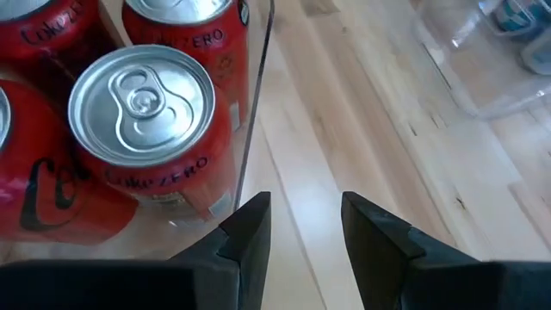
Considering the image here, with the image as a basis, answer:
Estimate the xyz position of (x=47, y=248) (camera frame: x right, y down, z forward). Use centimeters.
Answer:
(-16.5, 6.6, 19.8)

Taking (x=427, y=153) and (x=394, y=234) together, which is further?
(x=427, y=153)

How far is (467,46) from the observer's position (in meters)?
0.31

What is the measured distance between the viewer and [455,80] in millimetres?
292

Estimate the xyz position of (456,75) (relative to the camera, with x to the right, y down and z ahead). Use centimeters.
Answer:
(18.7, -8.5, 29.4)

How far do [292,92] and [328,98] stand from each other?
0.115 ft

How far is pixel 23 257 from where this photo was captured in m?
0.20

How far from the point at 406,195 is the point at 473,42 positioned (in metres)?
0.21

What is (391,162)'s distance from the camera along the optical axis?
0.820ft

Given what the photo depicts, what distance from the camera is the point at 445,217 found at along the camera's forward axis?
23.6 cm

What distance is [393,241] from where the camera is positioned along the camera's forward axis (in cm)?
6.7

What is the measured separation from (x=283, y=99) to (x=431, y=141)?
0.14 metres

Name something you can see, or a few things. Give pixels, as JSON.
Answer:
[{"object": "clear wall", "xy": [248, 127]}]

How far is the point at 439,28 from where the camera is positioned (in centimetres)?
31.8

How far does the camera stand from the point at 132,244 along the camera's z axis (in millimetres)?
205

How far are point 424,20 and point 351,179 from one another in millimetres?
220

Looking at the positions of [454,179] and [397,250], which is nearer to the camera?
[397,250]

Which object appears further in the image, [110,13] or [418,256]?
[110,13]
